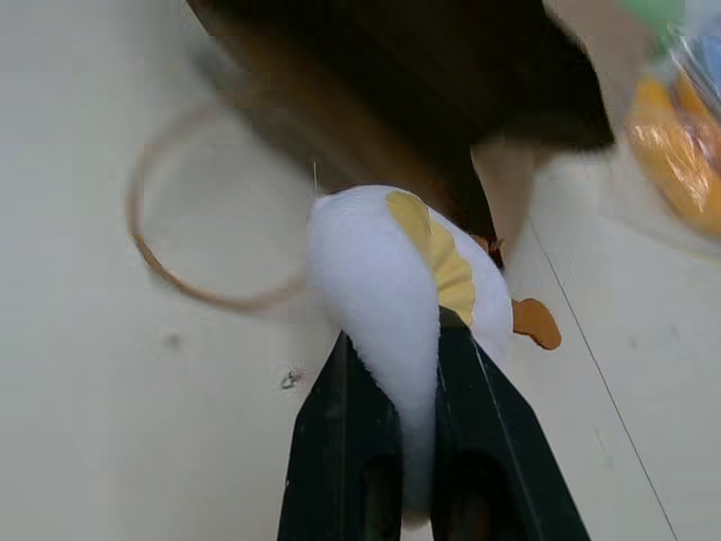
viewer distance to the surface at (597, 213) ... 0.32 m
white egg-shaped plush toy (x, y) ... (394, 293)
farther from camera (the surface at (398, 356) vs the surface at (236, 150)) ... the surface at (236, 150)
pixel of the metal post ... not in frame
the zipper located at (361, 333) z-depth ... not in this picture
